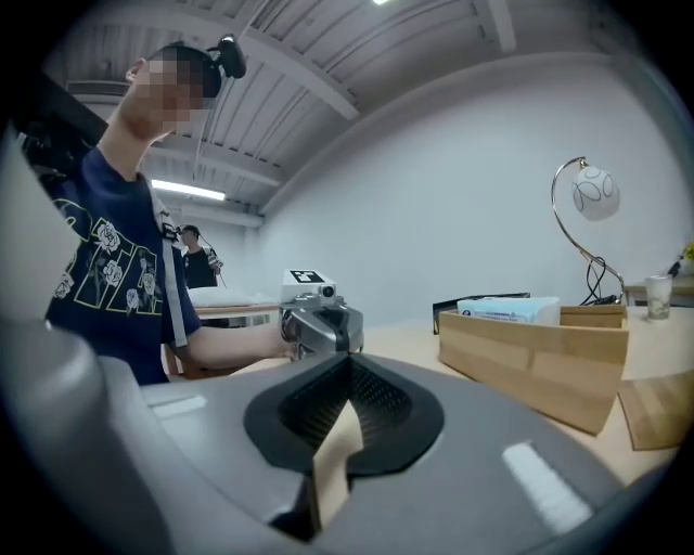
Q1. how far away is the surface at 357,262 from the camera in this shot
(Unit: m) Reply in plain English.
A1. 1.63 m or so.

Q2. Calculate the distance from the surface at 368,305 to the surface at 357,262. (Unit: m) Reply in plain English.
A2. 0.43 m

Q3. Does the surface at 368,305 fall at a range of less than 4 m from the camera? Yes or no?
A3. Yes.

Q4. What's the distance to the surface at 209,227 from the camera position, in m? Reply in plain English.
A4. Approximately 3.37 m.

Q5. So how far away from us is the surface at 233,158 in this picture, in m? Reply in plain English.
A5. I'd say 2.20 m.

